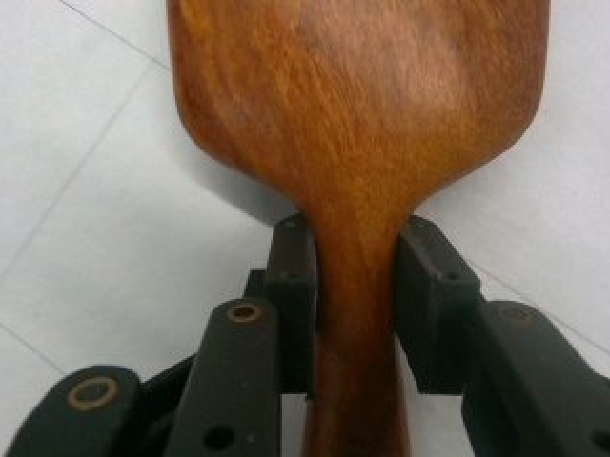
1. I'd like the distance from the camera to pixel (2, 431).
12.3 cm
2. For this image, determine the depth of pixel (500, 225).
11.8 cm
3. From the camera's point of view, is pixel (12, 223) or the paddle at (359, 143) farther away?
pixel (12, 223)
